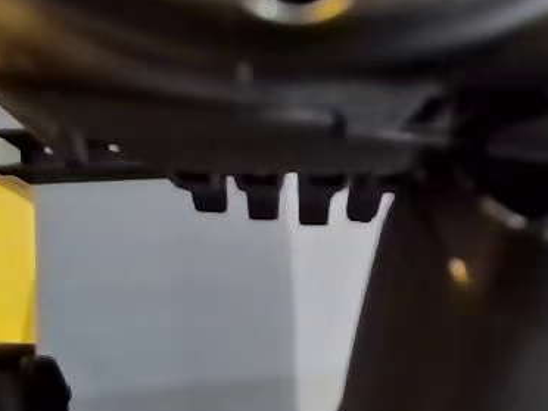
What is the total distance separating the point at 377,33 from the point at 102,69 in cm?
2.8

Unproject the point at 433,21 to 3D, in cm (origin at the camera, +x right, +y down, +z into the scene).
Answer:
(1.5, -1.7, 4.5)

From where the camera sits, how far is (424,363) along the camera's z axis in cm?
4.9

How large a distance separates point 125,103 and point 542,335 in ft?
0.163

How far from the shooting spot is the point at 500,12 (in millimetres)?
44

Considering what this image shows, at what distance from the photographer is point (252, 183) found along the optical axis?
0.110 m

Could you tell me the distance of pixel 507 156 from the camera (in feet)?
0.168

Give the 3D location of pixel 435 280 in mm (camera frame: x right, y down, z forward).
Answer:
(18, 8, 49)

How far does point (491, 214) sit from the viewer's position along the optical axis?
4.4cm

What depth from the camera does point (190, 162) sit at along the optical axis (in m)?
0.068

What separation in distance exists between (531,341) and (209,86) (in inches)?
1.62

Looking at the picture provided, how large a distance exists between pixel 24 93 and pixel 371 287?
0.158 ft

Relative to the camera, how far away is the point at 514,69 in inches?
1.90

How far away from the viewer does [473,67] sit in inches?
1.88

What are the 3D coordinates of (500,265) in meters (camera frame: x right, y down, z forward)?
(0.022, 0.006, 0.042)

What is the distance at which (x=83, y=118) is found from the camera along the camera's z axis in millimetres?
55
